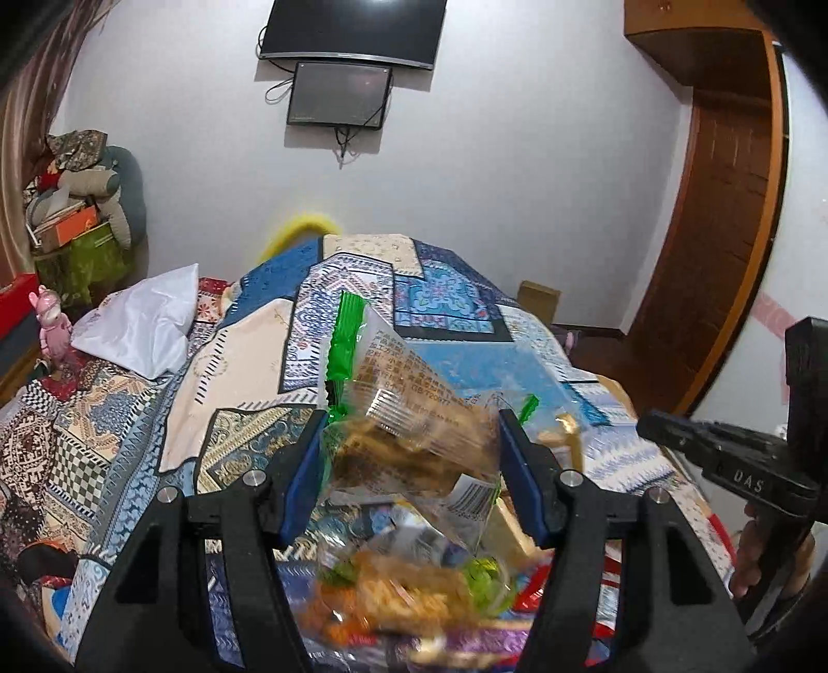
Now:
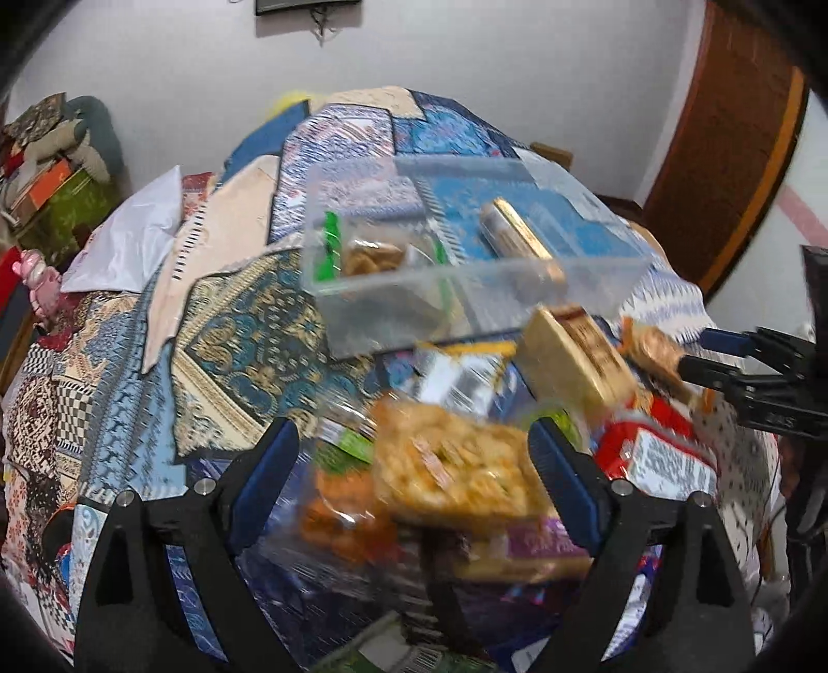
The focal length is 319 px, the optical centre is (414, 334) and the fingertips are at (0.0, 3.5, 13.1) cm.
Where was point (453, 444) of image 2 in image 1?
[413, 579]
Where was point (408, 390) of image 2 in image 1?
[385, 535]
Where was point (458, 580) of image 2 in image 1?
[411, 661]
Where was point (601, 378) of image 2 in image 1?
[526, 537]
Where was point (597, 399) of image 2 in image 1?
[520, 551]
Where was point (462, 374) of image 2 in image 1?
[425, 530]
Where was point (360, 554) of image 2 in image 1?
[345, 638]
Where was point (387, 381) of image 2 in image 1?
[370, 526]
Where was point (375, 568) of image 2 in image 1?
[354, 648]
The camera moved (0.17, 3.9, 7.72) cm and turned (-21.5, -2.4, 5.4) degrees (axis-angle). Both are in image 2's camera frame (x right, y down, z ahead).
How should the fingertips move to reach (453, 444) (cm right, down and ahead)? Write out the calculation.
Match in image 1: (413, 579)
Lens distortion: too large to triangulate
Depth by eye ≈ 11.5 cm
Right of the camera ≈ 1.5 cm
Down from the camera ≈ 4.2 cm
Offset = (right, down, depth) - fingertips = (1.5, 4.2, 11.5) - (0.0, 3.5, 13.1) = (1.5, 0.7, -1.6) cm
Would closing now pinch that exact spot? yes
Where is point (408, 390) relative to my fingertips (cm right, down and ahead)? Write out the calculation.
Match in image 1: (385, 535)
Lens distortion: too large to triangulate
Depth by eye ≈ 18.6 cm
Right of the camera = (x - centre x) × depth / focal length = (408 - 414) × 18.6 / 319 = -0.3 cm
Down from the camera = (y - centre y) × depth / focal length = (390 - 334) × 18.6 / 319 = 3.3 cm
Offset = (right, down, depth) - fingertips = (-0.3, 3.3, 18.6) - (0.0, 3.5, 13.1) = (-0.3, -0.2, 5.5) cm
Would closing now pinch that exact spot? no
